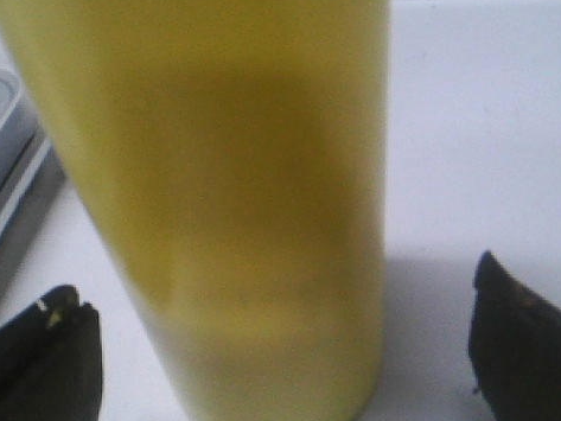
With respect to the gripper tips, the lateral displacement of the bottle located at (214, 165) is 0.01 m to the left.
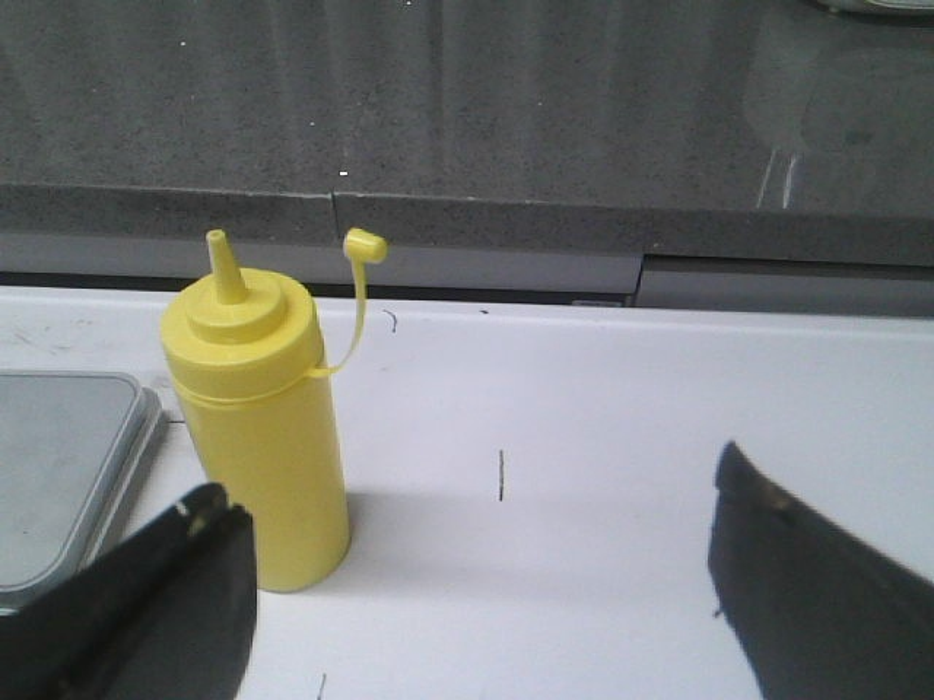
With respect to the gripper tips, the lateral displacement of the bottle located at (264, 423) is 0.08 m to the left.
